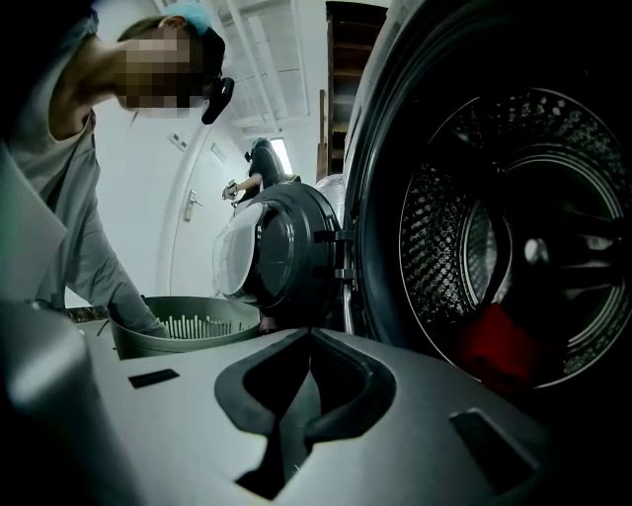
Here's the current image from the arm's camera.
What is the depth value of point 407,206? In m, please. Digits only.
0.264

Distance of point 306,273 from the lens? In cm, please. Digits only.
32.6

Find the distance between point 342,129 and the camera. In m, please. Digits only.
1.190

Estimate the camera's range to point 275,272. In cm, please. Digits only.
33.8

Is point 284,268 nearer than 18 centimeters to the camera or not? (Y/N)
N

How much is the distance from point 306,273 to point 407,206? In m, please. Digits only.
0.255

